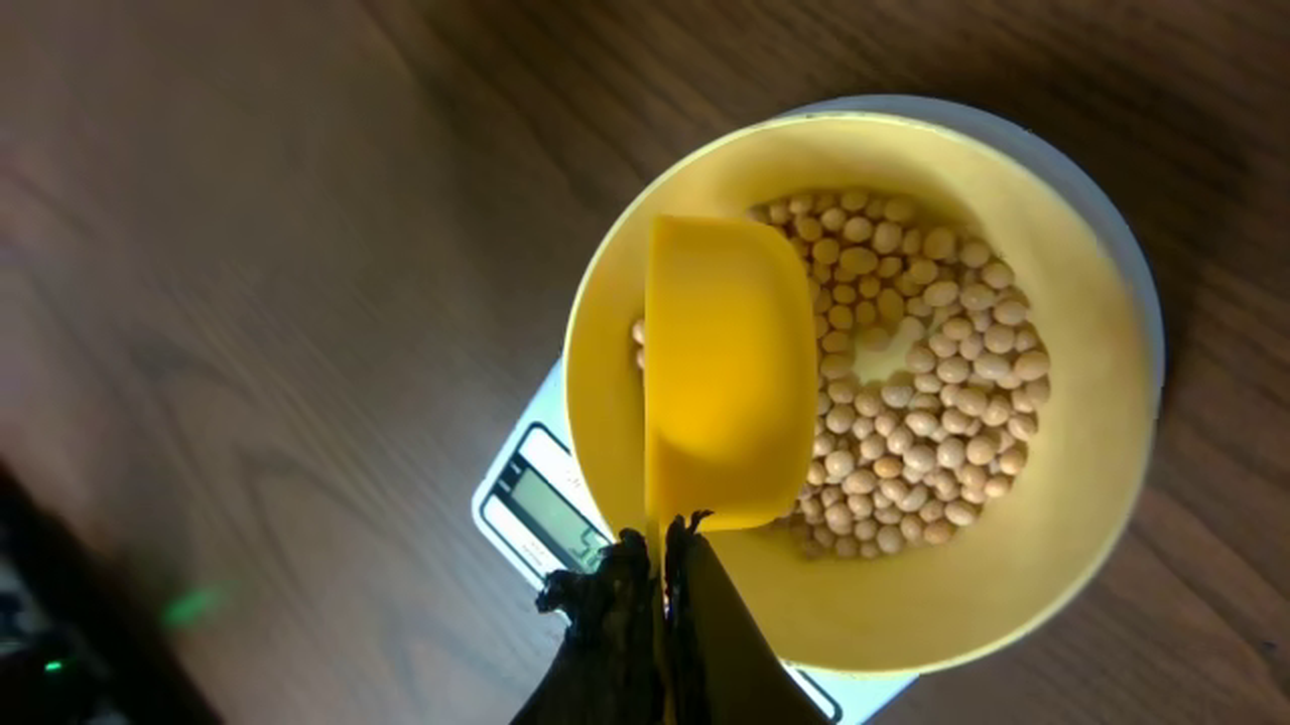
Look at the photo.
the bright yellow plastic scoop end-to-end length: 5.8 cm
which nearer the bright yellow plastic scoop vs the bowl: the bright yellow plastic scoop
